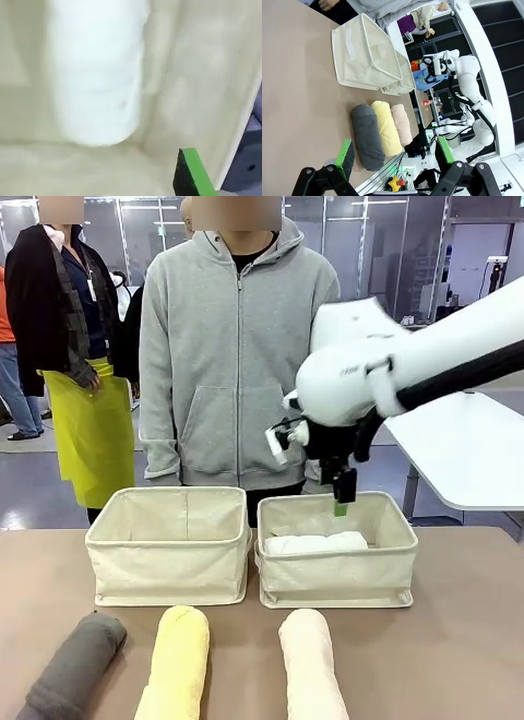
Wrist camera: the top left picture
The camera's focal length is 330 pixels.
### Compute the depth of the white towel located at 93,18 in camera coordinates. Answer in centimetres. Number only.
21.9

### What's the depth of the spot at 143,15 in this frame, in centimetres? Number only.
24.2

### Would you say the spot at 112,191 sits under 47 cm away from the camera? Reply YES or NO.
YES.

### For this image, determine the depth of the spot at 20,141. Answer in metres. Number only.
0.343

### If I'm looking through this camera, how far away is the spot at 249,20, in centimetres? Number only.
25.7

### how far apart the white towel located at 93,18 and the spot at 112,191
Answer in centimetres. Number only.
18.5

